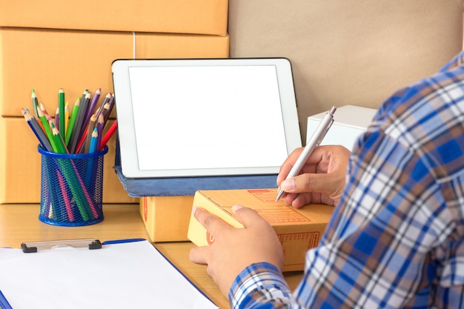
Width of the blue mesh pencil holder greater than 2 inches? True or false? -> true
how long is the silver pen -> 5.3 inches
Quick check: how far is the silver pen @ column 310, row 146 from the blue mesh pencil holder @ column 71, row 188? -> 12.4 inches
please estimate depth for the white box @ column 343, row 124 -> 50.4 inches
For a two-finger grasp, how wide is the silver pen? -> 0.5 inches
